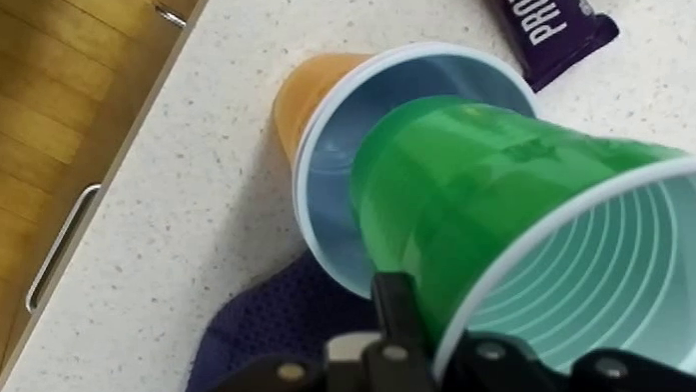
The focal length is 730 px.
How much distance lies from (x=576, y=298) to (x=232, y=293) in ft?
0.710

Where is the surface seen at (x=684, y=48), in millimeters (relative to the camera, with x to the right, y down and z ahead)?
(177, -77, 418)

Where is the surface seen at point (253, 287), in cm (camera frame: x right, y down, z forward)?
(-5.0, 4.9, 38.4)

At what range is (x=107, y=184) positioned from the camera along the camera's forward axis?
35.3 cm

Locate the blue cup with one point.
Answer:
(330,180)

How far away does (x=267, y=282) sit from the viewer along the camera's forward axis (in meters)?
0.371

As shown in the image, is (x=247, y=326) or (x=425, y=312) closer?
(x=425, y=312)

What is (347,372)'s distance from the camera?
0.129 meters

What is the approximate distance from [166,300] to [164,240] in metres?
0.033

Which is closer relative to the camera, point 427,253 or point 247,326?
point 427,253

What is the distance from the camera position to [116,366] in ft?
1.230

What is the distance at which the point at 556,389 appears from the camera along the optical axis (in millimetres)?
120

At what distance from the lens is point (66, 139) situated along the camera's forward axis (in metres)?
1.192

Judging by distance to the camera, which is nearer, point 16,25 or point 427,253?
point 427,253

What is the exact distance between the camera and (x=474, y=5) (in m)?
0.374

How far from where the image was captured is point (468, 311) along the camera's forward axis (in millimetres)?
137

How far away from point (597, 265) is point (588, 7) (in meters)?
0.198

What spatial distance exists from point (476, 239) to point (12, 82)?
1164 mm
